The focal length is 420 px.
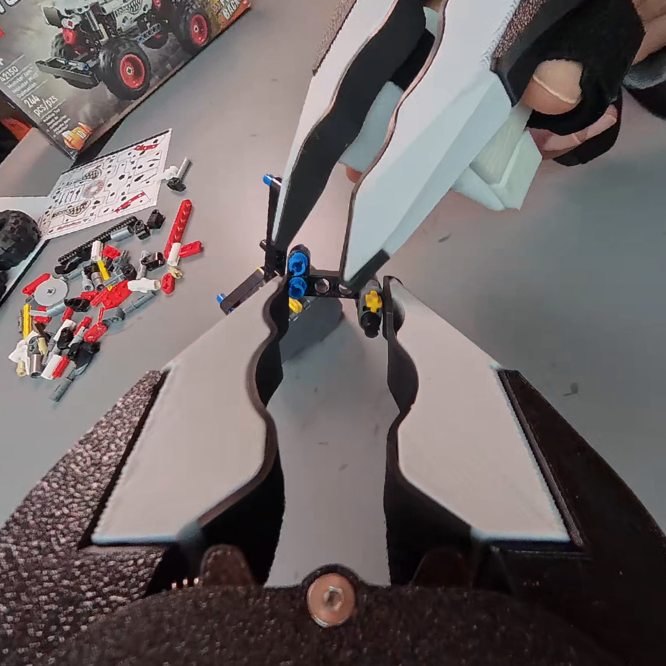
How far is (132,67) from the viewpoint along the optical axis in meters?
0.430

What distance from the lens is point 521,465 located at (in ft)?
0.239

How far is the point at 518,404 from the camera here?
0.085 m

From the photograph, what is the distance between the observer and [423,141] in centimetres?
11.0

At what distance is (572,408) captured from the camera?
0.168 meters

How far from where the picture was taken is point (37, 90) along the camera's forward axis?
1.290 feet

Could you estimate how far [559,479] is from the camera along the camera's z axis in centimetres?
7.1

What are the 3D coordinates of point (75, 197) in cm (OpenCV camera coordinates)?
(-23.7, -12.6, 39.9)

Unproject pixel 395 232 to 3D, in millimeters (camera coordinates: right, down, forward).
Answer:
(18, -29, 119)

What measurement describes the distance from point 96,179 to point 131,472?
0.417m

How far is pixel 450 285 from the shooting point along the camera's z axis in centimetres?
21.6

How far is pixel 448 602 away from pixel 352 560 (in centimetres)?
13.4

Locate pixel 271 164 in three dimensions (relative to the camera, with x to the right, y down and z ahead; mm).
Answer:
(-46, -129, 323)

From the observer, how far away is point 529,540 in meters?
0.062
